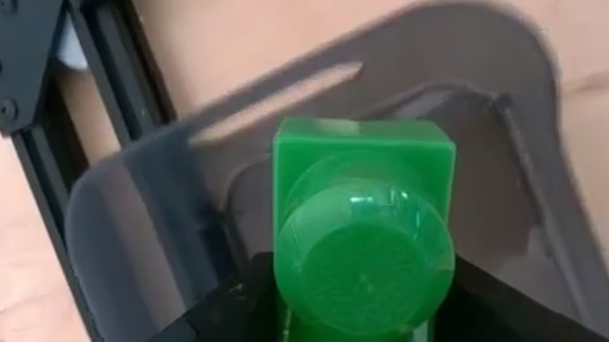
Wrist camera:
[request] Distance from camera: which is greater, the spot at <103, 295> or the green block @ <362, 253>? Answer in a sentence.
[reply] The farther one is the spot at <103, 295>.
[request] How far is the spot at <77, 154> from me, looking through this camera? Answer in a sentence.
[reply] It's about 224 mm away.
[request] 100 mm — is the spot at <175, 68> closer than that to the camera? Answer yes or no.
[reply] no
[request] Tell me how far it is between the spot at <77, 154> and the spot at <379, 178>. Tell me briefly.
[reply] About 187 mm apart.
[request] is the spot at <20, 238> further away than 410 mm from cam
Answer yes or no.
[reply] no
